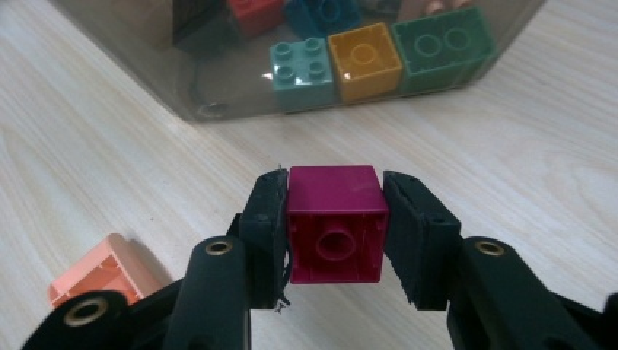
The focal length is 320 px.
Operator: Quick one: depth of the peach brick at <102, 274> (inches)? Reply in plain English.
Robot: About 5.4 inches from the camera.
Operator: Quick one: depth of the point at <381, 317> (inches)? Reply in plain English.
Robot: About 5.5 inches from the camera.
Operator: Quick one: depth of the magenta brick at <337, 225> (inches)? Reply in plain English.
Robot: About 3.6 inches from the camera.
